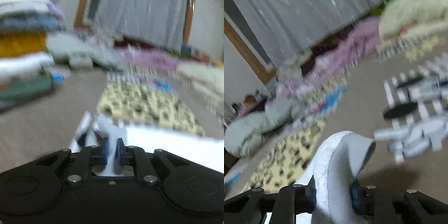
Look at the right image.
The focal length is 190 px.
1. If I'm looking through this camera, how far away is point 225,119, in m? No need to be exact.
Roughly 1.83m
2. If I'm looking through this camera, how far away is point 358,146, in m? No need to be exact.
Roughly 0.13m
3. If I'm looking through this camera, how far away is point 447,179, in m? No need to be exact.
Roughly 0.14m
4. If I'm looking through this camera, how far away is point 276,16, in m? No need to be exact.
Roughly 1.46m
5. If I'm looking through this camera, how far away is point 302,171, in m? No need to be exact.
Roughly 0.33m
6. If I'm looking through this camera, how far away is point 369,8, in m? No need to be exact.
Roughly 1.29m
